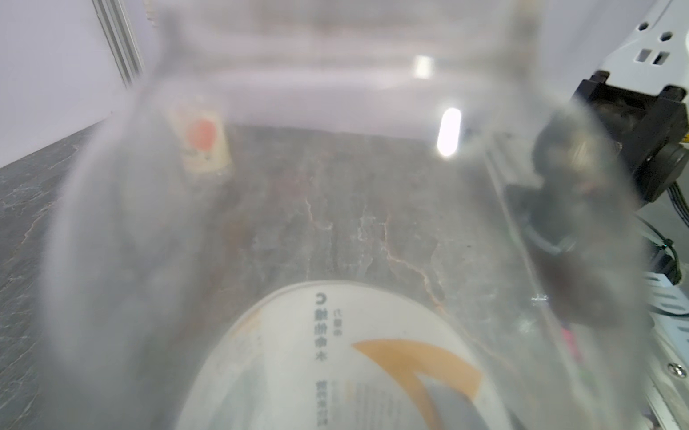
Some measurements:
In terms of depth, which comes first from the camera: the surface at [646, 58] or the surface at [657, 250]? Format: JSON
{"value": "surface at [646, 58]"}
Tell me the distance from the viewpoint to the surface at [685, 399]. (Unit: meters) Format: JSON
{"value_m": 0.216}
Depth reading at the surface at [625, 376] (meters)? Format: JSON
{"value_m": 0.217}
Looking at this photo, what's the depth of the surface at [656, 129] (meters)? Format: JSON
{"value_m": 0.192}
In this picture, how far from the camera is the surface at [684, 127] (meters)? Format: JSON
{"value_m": 0.192}
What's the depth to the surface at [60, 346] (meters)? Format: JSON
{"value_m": 0.220}
